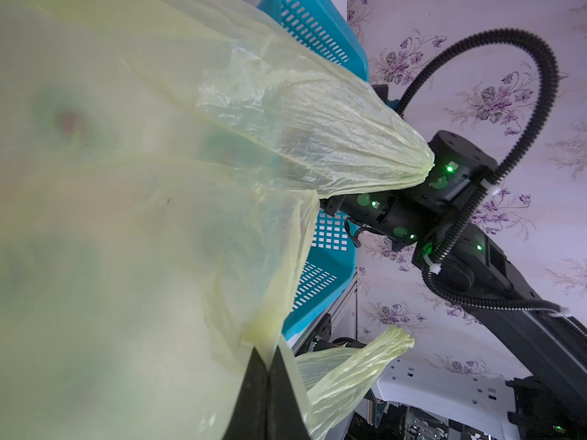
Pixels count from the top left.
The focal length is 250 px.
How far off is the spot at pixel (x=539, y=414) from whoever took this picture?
12.5 inches.

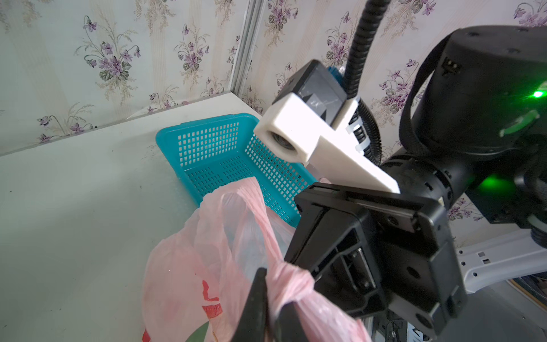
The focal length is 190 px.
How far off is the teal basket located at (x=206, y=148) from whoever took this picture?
19.1 inches.

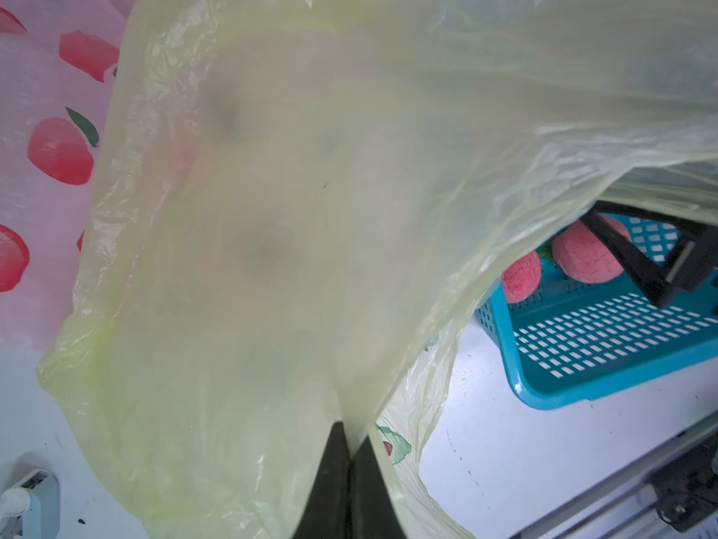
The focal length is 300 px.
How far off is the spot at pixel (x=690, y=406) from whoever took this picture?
15.5 inches.

